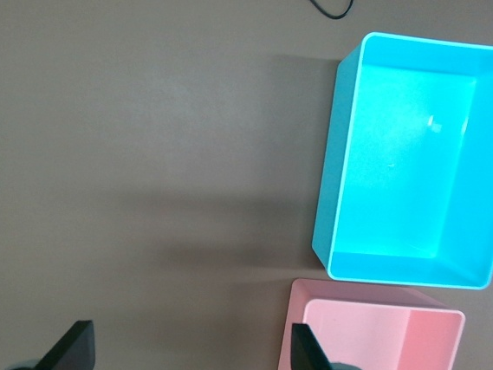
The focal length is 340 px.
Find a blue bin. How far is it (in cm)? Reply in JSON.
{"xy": [405, 214], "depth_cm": 55.8}
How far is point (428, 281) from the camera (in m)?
0.481
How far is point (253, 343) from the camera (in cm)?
59.1
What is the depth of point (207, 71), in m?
0.504
